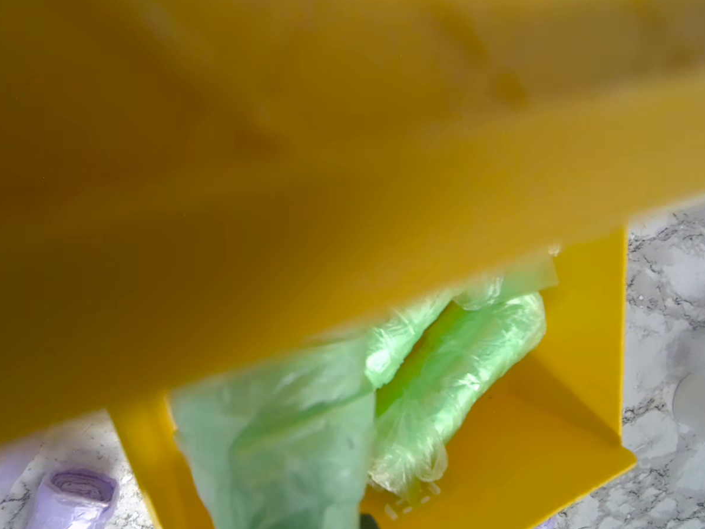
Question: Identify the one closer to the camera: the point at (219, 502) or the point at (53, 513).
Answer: point at (219, 502)

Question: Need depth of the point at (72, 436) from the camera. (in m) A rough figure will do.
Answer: 0.19

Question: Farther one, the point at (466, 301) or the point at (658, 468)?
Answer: point at (658, 468)

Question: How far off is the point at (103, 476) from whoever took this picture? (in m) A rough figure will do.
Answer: 0.20

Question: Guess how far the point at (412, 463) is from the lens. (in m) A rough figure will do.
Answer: 0.16

